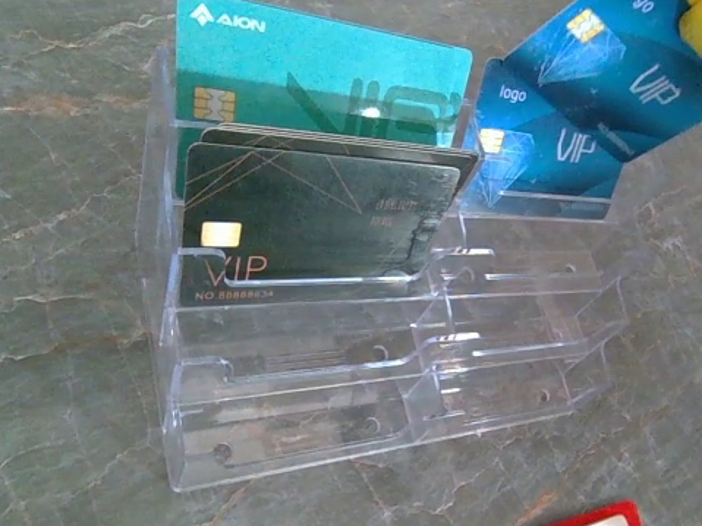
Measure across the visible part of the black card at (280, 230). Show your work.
Physical size ≈ 8.2 cm
Opposite edges: (183, 224), (430, 240)
Apparent size = √((430 - 183)² + (240 - 224)²) = 248 px
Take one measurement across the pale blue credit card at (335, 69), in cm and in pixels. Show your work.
Physical size ≈ 9.0 cm
Opposite edges: (175, 54), (466, 83)
Apparent size = √((466 - 175)² + (83 - 54)²) = 292 px
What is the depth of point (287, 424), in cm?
23.0
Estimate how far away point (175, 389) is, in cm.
21.2
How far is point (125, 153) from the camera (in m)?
0.237
